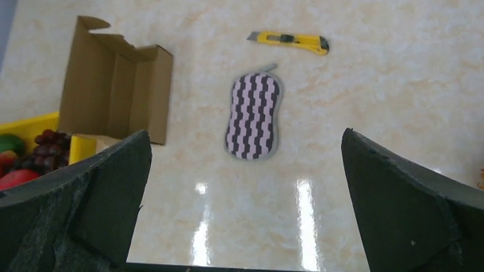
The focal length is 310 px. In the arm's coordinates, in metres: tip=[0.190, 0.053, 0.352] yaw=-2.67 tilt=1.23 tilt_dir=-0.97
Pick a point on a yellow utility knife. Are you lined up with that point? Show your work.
Yellow utility knife: at (315, 43)
Spot straight below the gripper: (329, 181)
Error right in the image ≈ -0.007 m
Error up in the image ≈ 0.221 m
Image right, in the arm's axes = (cos(yaw), sin(yaw)) = (cos(-2.67), sin(-2.67)) = (-0.891, -0.454)
Image up, in the arm's axes = (-sin(yaw), cos(yaw)) = (0.454, -0.891)
Move = error right · image right + error up · image up = -0.007 · (-0.891, -0.454) + 0.221 · (0.454, -0.891) = (0.107, -0.194) m
Target = tip + move = (0.190, 0.053) + (0.107, -0.194) = (0.297, -0.141) m
Length of the move = √(0.107² + (-0.194)²) = 0.222 m
Lined up (within 0.02 m)? 0.222 ≥ 0.02, so no
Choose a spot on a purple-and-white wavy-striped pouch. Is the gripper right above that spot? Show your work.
Purple-and-white wavy-striped pouch: at (256, 91)
Spot straight below the gripper: (329, 181)
Error right in the image ≈ -0.107 m
Error up in the image ≈ 0.144 m
Image right, in the arm's axes = (cos(yaw), sin(yaw)) = (cos(-2.67), sin(-2.67)) = (-0.891, -0.454)
Image up, in the arm's axes = (-sin(yaw), cos(yaw)) = (0.454, -0.891)
Move = error right · image right + error up · image up = -0.107 · (-0.891, -0.454) + 0.144 · (0.454, -0.891) = (0.161, -0.080) m
Target = tip + move = (0.190, 0.053) + (0.161, -0.080) = (0.351, -0.027) m
Length of the move = √(0.161² + (-0.080)²) = 0.180 m
Lined up (within 0.02 m)? 0.180 ≥ 0.02, so no
